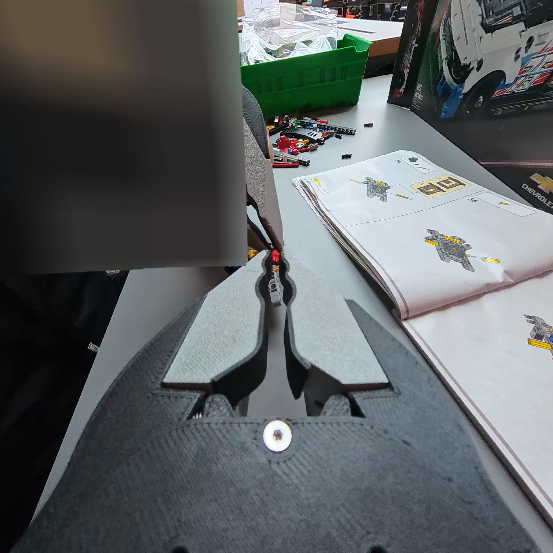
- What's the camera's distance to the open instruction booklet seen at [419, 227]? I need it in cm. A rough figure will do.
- approx. 25 cm
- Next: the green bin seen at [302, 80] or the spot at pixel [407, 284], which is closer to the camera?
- the spot at pixel [407, 284]
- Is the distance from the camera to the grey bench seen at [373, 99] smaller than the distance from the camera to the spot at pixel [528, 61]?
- no
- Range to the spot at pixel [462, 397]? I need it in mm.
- approx. 152 mm
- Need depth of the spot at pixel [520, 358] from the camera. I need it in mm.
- approx. 163 mm
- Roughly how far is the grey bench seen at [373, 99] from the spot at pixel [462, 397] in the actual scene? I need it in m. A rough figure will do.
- approx. 0.65 m
